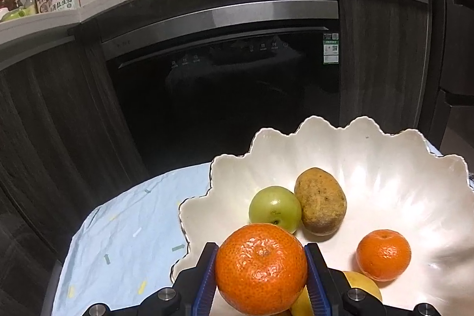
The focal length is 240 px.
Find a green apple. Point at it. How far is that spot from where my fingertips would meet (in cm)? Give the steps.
Where the fingertips would meet: pixel (260, 250), depth ≈ 13.1 cm
Green apple: pixel (273, 205), depth ≈ 20.6 cm
Forward = object depth - fingertip depth = 20.6 - 13.1 = 7.5 cm
Right of the fingertips ≈ 1.1 cm
Down from the fingertips ≈ -1.9 cm
Straight-line distance = √(forward² + right² + down²) = √(7.5² + 1.1² + (-1.9)²) = 7.8 cm
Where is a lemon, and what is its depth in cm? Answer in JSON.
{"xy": [302, 311], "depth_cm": 13.8}
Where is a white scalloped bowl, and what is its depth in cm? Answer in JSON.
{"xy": [396, 185], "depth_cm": 25.0}
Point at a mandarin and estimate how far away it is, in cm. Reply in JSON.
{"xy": [260, 261], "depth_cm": 9.5}
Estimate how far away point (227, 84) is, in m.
0.56
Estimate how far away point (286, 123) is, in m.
0.66
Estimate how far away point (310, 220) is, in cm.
21.3
